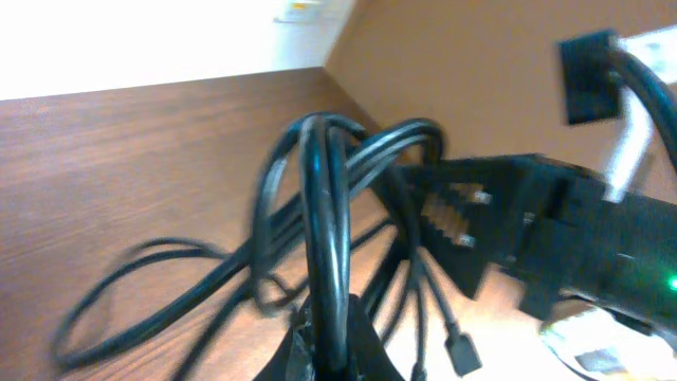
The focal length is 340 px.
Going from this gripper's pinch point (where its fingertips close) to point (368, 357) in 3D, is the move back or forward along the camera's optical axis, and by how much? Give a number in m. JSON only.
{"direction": "back", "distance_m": 0.034}

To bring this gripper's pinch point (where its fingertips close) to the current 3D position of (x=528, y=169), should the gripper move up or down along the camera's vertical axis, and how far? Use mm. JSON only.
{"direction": "up", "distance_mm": 42}

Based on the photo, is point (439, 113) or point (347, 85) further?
point (347, 85)

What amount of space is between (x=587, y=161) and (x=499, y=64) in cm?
24.5

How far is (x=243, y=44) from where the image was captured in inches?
27.31

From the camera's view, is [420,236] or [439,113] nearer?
[420,236]

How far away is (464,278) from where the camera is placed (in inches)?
6.23

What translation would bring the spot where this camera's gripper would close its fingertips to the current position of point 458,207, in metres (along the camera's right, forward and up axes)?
(0.057, 0.067, 0.026)

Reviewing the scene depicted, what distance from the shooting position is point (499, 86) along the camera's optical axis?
686mm

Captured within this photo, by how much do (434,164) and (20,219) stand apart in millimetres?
477

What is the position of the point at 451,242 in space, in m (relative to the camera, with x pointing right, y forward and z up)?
(0.054, 0.165, -0.025)

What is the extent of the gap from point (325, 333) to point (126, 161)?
1.774 feet

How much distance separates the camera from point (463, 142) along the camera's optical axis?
0.77 metres

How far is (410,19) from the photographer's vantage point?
760mm

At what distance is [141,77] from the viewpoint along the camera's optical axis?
0.59 metres

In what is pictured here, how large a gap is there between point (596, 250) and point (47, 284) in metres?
0.49

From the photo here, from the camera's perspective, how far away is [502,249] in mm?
145

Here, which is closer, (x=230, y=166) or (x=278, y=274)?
(x=278, y=274)

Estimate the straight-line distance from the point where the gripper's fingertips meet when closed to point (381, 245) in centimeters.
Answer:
55.1

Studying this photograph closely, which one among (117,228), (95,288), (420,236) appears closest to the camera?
(420,236)

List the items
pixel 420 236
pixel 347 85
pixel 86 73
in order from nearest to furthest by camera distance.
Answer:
pixel 420 236
pixel 86 73
pixel 347 85

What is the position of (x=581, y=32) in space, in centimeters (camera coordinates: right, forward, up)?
(41.1, 57.8, 27.0)

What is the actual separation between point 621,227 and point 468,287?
6.9cm

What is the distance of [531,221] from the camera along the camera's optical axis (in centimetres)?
14.4

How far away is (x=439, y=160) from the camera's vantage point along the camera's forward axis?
172mm

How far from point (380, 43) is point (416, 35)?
9.6 centimetres

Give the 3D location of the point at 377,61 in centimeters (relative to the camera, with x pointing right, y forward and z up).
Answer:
(9.3, 84.8, 31.9)
